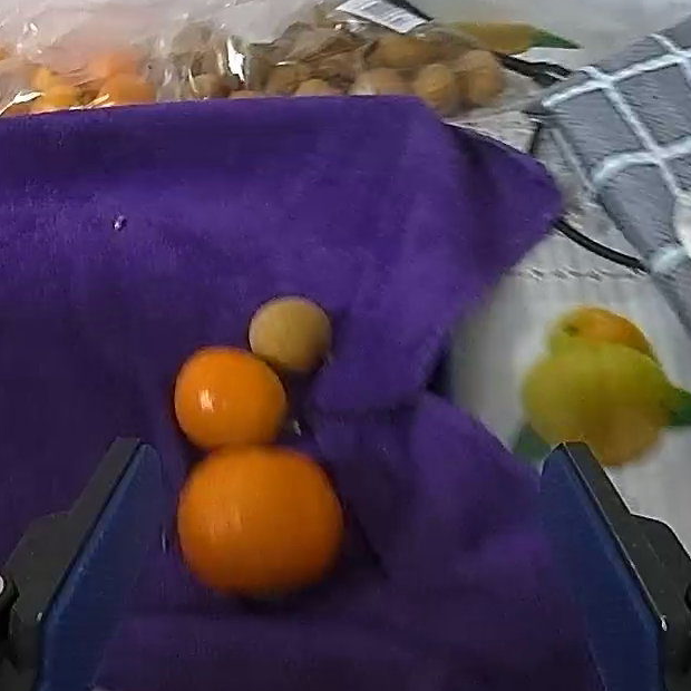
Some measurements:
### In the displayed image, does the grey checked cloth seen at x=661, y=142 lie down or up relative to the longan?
Up.

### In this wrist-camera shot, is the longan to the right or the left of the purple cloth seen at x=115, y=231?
Right.

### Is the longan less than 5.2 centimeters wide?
Yes.

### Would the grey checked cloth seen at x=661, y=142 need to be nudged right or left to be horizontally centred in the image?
Left.

